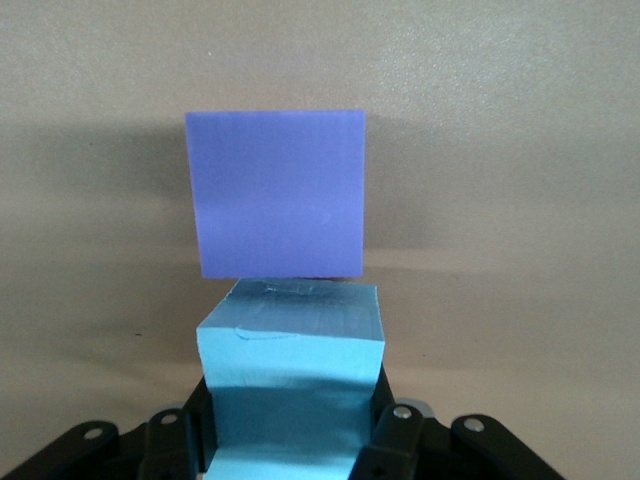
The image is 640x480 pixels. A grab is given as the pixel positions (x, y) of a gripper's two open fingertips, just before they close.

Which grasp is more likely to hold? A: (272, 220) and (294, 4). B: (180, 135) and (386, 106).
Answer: B

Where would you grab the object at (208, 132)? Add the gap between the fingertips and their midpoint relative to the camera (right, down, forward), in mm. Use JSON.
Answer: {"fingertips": [[189, 185], [384, 182]], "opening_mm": 79, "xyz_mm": [-15, -23, 156]}

